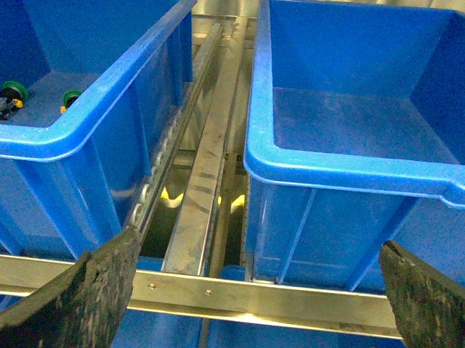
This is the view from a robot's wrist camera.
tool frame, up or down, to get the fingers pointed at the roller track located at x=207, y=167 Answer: down
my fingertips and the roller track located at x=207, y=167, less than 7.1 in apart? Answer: nope
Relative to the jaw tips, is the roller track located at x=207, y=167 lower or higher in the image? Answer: higher
